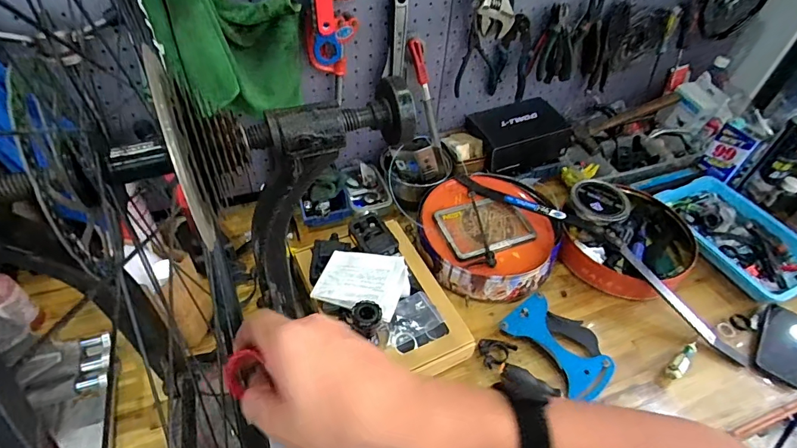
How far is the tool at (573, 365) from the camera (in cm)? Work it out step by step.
Edge pixels: (517, 305), (603, 391)
True span across the view ≈ 22.0 cm
Apparent span = √((603 - 517)² + (391 - 305)²) = 122 px
Focal length ≈ 430 px
Distance = focal length × true span / apparent span = 430 × 22.0 / 122 = 77.5 cm
